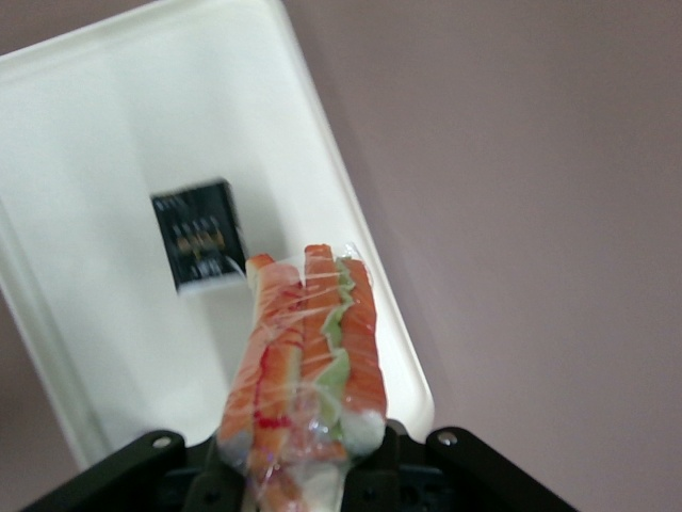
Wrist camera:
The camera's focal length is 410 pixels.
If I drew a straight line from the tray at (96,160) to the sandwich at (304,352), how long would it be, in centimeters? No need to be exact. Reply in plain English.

Between the tray at (96,160) and the sandwich at (304,352), the distance is 28 cm.

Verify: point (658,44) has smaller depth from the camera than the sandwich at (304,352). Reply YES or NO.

NO

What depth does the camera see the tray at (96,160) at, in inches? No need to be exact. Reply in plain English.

Looking through the camera, the tray at (96,160) is about 12 in away.

